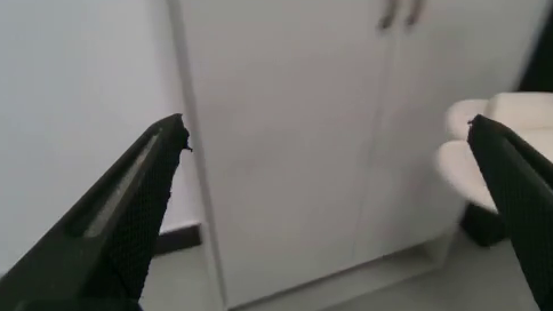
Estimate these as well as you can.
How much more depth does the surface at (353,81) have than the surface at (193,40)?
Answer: approx. 5 inches
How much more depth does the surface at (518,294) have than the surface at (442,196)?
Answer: approx. 6 inches
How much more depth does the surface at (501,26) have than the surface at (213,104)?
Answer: approx. 5 inches
